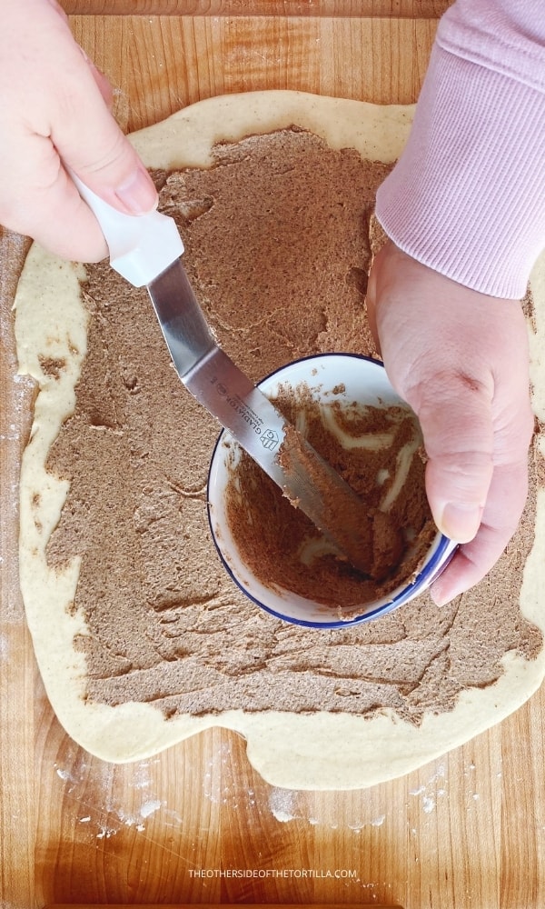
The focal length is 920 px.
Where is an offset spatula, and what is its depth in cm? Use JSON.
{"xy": [227, 382], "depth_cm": 34.9}
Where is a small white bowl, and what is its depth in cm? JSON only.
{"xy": [221, 471], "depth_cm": 35.7}
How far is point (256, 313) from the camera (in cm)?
41.9
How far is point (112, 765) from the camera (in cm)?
42.5
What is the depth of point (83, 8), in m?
0.43
